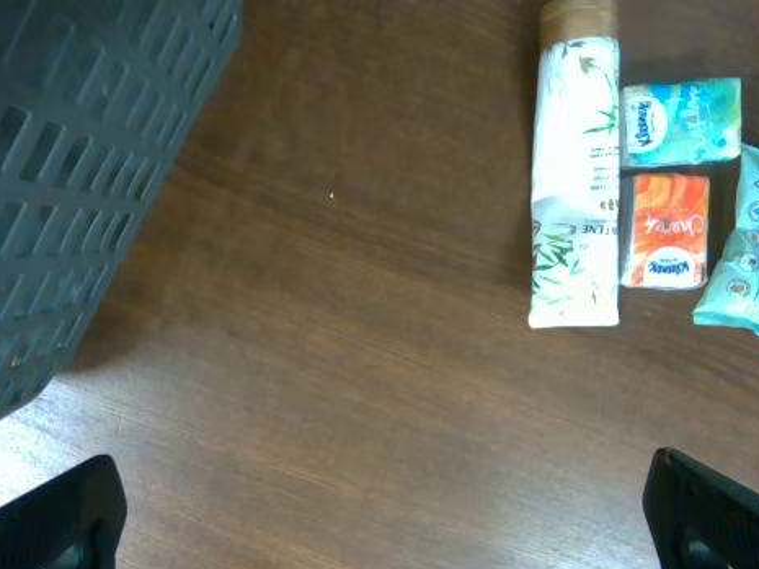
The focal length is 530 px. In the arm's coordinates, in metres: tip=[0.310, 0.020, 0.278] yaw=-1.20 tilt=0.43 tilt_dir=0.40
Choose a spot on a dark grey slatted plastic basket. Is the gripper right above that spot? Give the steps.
Dark grey slatted plastic basket: pixel (36, 97)
Where the gripper would land: (394, 329)
Gap right in the picture ≈ -0.135 m
Gap up in the picture ≈ 0.105 m
Picture right, in the arm's axes = (cos(yaw), sin(yaw)) = (cos(-1.20), sin(-1.20)) = (0.362, -0.932)
Picture up, in the arm's axes = (-sin(yaw), cos(yaw)) = (0.932, 0.362)
Move = gap right · picture right + gap up · picture up = -0.135 · (0.362, -0.932) + 0.105 · (0.932, 0.362) = (0.049, 0.164) m
Target = tip + move = (0.310, 0.020) + (0.049, 0.164) = (0.359, 0.184) m
Length of the move = √(0.049² + 0.164²) = 0.171 m
Lined up (within 0.02 m)? 0.171 ≥ 0.02, so no
